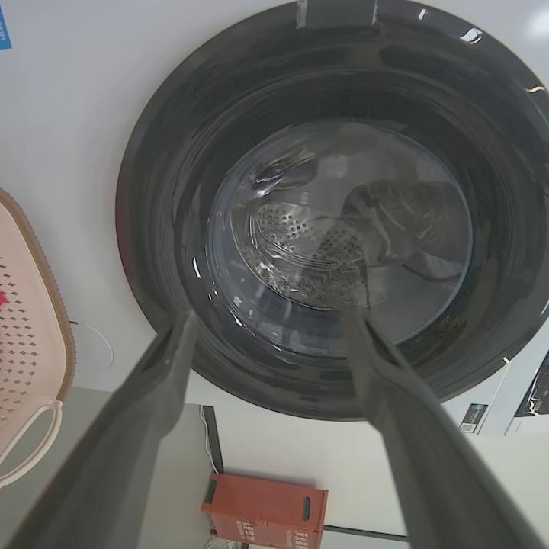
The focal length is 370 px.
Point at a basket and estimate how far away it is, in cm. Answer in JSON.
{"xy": [32, 329], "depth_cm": 46.7}
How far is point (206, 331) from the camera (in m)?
0.490
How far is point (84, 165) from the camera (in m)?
0.445
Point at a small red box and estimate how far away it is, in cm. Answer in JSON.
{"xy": [263, 506], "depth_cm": 130.0}
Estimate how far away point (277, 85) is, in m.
0.344
